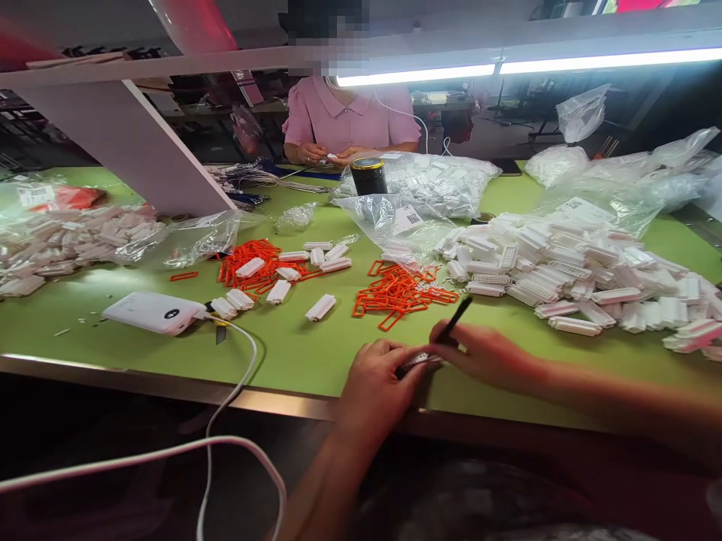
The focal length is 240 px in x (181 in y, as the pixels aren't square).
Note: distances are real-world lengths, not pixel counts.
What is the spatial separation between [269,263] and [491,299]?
1.366ft

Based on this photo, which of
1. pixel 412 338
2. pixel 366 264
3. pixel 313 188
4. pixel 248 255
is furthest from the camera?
pixel 313 188

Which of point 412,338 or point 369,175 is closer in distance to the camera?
point 412,338

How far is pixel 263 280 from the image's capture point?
1.586 feet

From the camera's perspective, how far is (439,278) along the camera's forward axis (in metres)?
0.41

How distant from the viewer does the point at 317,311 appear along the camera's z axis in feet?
1.24

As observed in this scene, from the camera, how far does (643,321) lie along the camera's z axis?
0.27 metres

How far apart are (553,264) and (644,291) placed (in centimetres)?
12.8

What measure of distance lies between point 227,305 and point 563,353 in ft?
1.62

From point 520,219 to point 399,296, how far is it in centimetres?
30.4

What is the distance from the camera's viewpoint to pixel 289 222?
57.8 centimetres

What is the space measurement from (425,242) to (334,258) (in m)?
0.18

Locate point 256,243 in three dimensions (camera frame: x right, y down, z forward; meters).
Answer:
(-0.220, -0.076, 0.563)

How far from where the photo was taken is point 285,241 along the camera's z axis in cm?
59.1

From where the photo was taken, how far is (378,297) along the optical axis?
39.2cm

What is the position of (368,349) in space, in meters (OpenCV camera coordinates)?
(0.010, 0.125, 0.294)

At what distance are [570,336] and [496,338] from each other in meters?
0.15

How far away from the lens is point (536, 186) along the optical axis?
2.066 ft

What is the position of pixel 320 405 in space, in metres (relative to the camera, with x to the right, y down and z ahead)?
(-0.048, 0.220, 0.313)

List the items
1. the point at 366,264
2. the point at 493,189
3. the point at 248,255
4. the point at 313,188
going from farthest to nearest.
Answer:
1. the point at 313,188
2. the point at 493,189
3. the point at 248,255
4. the point at 366,264

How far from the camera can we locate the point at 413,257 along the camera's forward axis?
413mm

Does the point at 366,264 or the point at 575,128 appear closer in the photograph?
the point at 366,264

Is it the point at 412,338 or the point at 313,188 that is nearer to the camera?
the point at 412,338
